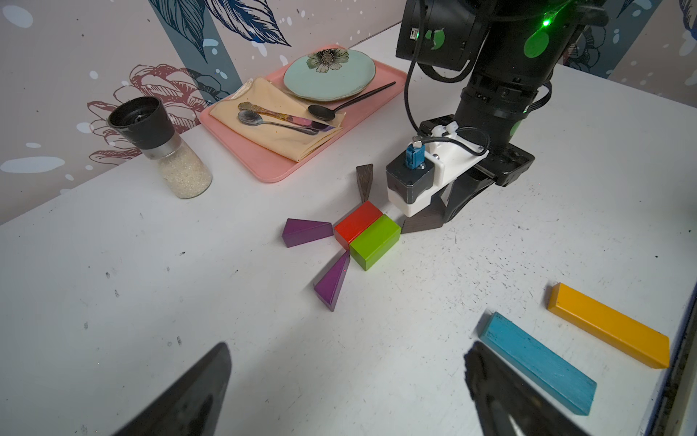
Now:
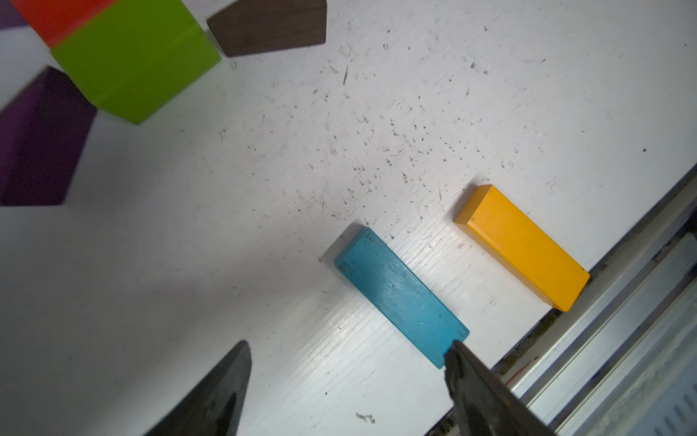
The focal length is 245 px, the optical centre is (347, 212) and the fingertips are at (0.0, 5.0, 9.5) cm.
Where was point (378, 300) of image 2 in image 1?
[519, 357]
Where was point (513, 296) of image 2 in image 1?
[620, 362]
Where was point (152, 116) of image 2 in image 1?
[371, 266]
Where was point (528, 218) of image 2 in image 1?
[599, 302]
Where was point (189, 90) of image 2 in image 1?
[385, 254]
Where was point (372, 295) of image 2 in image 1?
[513, 353]
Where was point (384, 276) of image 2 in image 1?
[517, 340]
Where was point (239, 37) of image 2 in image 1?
[409, 227]
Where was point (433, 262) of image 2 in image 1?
[545, 337]
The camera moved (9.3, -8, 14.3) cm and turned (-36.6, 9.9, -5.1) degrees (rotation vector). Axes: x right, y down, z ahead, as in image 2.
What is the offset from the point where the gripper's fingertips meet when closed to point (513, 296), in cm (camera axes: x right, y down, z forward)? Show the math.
Match in image 1: (620, 362)
Lens distortion: small
Without the rotation = (620, 362) rotated by (36.6, -9.9, 5.1) degrees = (506, 198)
Parallax in y = 198 - 296 = -98 px
Pixels from centre = 198 - 212 = -14 px
Depth = (focal length × move down - pixels from centre × move ahead) / parallax = (245 × (-8) - (-14) × 14.3) / (-98) = (-1960 - (-200.2)) / (-98) = -1759.8 / (-98) = 18.0 cm
Right of the camera ≈ 12.2 cm
Down from the camera ≈ 5.8 cm
Offset = (right, down, depth) - fingertips = (12.2, 5.8, 18.0) - (0.0, 5.0, 9.5) = (12.2, 0.8, 8.5) cm
Between the fingers? no
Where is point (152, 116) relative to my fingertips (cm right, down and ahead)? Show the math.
Match in image 1: (371, 266)
Lens distortion: small
Without the rotation = (371, 266) rotated by (36.6, -9.9, 5.1) degrees = (330, 102)
Parallax in x = 330 - 152 = 178 px
Pixels from centre = 330 - 347 = -17 px
Depth = (focal length × move right - pixels from centre × move ahead) / parallax = (245 × 9.3 - (-17) × 14.3) / 178 = (2278.5 - (-243.1)) / 178 = 2521.6 / 178 = 14.2 cm
Right of the camera ≈ -11.3 cm
Down from the camera ≈ -5.3 cm
Offset = (right, down, depth) - fingertips = (-11.3, -5.3, 14.2) - (0.0, 5.0, 9.5) = (-11.3, -10.3, 4.7) cm
Between the fingers? no
